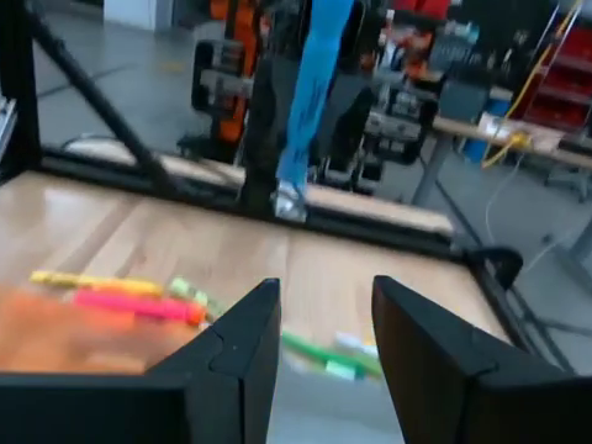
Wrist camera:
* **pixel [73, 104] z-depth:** 311.0 cm
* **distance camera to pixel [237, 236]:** 58.5 cm
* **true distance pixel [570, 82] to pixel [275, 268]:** 473.4 cm
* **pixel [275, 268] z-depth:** 53.8 cm
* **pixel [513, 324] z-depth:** 53.1 cm
